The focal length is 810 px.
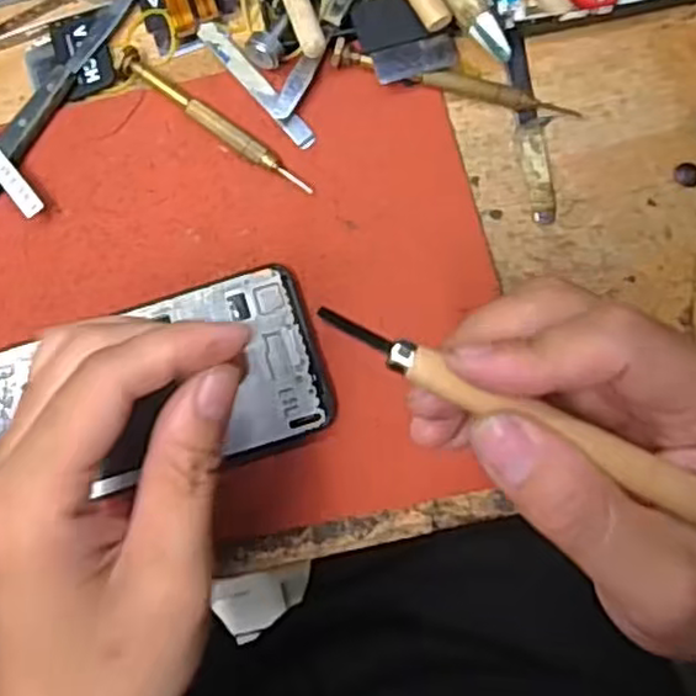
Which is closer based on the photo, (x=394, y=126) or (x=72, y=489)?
(x=72, y=489)

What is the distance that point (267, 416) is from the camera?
34.1cm

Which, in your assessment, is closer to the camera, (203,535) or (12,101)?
(203,535)

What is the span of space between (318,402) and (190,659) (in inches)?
5.01

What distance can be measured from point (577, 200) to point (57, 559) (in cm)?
26.4

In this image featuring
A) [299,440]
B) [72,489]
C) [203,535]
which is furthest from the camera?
[299,440]

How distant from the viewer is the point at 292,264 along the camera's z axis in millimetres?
354

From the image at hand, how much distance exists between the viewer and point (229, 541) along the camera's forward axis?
0.341m

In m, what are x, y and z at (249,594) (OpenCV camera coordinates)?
(-0.127, 0.292, 1.032)

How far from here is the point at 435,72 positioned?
0.359m

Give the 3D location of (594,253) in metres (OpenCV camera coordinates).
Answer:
(0.103, -0.043, 0.368)

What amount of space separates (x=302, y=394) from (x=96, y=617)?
141 mm

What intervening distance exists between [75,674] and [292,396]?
14.6 centimetres

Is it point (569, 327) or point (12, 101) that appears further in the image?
point (12, 101)

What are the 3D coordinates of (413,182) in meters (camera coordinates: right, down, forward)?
(0.028, -0.074, 0.363)

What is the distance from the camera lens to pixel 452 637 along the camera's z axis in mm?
509

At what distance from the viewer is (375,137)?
363 millimetres

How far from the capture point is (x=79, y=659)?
0.732ft

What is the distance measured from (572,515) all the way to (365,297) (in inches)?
5.72

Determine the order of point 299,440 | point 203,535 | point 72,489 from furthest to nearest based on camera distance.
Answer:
point 299,440 > point 203,535 > point 72,489

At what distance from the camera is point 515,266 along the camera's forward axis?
36.6 cm

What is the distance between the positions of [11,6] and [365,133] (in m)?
0.185

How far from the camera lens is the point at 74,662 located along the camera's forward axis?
223 mm
